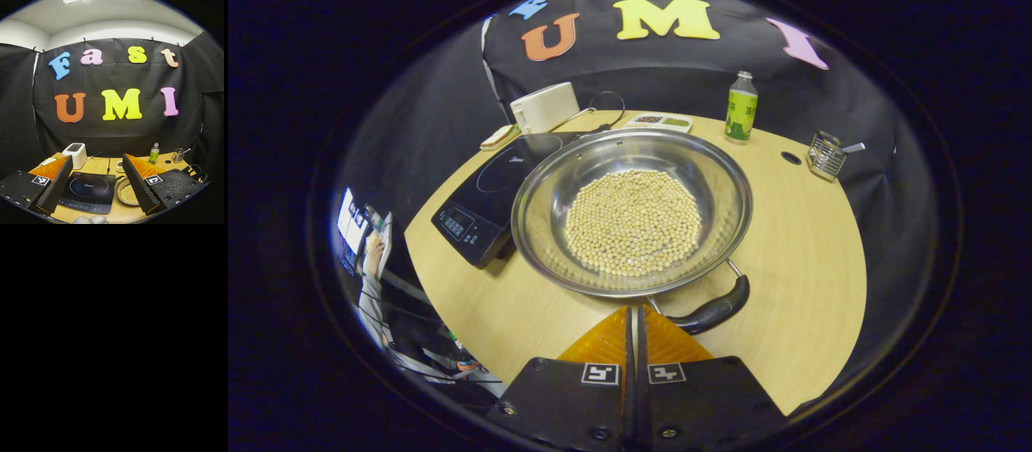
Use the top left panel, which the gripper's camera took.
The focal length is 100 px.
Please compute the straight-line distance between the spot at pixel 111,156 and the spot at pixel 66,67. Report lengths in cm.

104.6 centimeters

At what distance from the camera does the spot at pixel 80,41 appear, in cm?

87.1 centimeters

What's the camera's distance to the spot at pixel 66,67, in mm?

819 millimeters

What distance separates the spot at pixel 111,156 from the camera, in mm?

820 millimeters

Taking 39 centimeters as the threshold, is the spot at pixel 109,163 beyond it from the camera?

Yes

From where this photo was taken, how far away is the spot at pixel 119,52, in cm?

79.8 centimeters

